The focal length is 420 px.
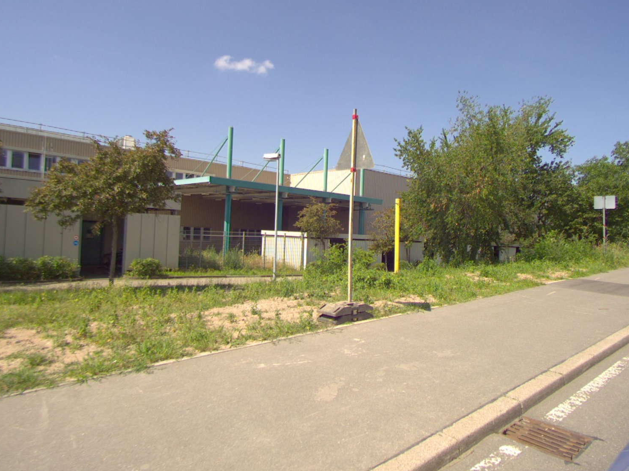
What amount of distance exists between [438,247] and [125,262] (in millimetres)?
13462

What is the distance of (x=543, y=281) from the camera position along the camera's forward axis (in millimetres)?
10363

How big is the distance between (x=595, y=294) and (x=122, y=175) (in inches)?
507

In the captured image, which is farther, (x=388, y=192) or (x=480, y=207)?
(x=388, y=192)

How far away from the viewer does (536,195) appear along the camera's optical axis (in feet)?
60.5

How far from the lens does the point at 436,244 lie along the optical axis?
681 inches

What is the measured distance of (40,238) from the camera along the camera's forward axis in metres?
16.0

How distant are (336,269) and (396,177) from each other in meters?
34.8

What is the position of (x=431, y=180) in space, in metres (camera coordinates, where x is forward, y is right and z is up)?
(15.62, 4.33, 1.94)

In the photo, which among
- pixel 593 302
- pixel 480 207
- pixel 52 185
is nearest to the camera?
pixel 593 302

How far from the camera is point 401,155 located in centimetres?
1685

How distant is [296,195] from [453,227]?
2057 centimetres

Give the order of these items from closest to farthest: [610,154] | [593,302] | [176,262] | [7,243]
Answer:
[593,302] < [7,243] < [176,262] < [610,154]

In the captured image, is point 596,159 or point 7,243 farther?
point 596,159

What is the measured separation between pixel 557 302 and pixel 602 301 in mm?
1222

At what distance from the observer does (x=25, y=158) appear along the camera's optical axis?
3892 centimetres

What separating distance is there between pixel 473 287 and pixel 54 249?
15417 millimetres

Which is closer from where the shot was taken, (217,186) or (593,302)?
(593,302)

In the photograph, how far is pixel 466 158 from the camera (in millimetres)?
15385

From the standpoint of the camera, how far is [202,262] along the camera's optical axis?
2103 cm

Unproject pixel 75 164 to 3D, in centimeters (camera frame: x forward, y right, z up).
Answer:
(1295, -739, 212)

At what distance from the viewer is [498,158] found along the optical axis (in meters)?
17.8

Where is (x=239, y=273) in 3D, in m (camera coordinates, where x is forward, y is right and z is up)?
(20.86, -3.70, -1.80)
